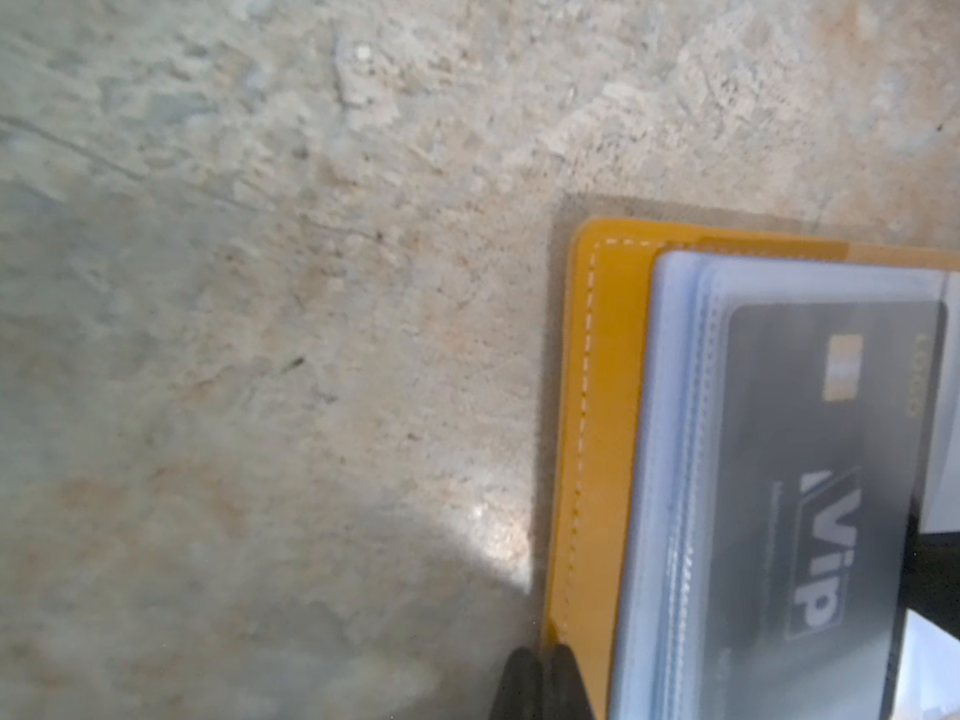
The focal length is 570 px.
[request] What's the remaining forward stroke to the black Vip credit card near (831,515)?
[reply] About 0.016 meters
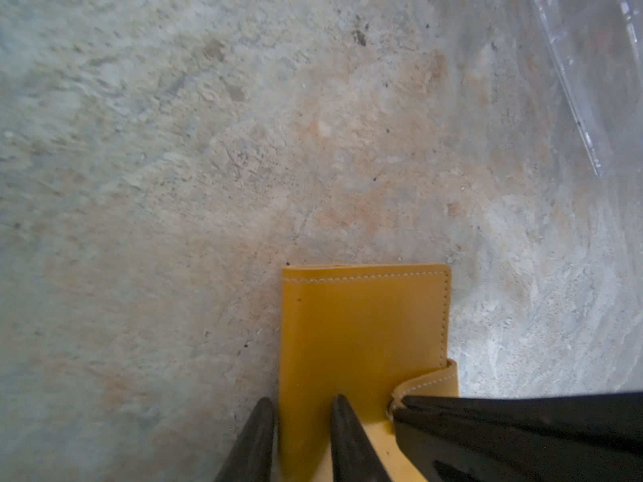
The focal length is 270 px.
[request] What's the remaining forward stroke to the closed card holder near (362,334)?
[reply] About 0.009 meters
